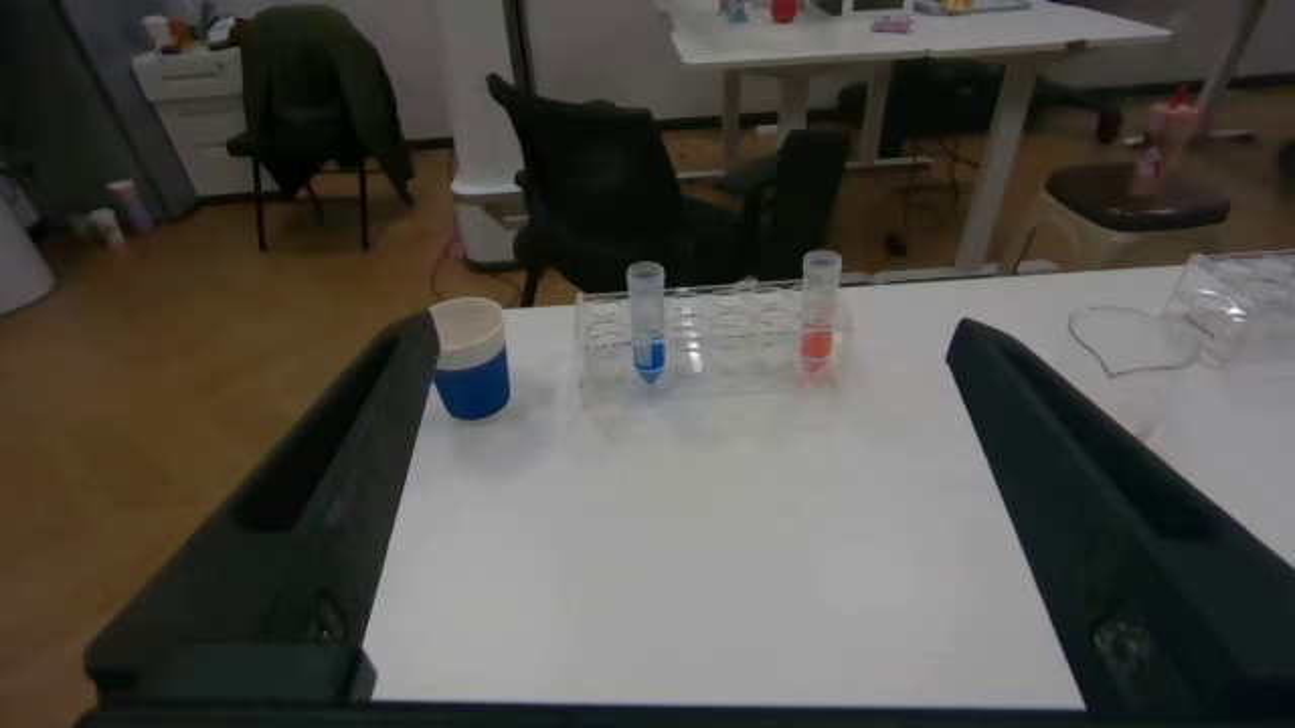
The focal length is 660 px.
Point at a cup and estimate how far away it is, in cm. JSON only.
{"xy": [470, 381], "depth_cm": 53.7}
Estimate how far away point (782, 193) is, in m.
1.106
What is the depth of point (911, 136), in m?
3.061
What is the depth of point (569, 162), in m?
1.222
